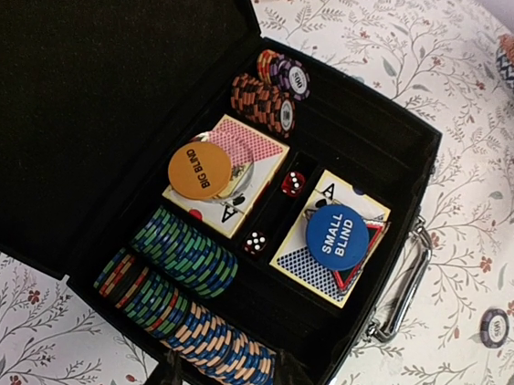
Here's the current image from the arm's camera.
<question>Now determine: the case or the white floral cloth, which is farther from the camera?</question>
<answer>The white floral cloth, I'd say.</answer>
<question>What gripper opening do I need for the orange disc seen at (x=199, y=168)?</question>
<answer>Looks like 4.8 centimeters.</answer>
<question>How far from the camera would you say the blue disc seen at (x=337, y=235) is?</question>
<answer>I'd say 21.2 centimeters.</answer>
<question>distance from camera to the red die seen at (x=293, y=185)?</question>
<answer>I'd estimate 24.6 centimeters.</answer>
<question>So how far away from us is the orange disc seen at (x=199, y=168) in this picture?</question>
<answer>About 23.2 centimeters from the camera.</answer>
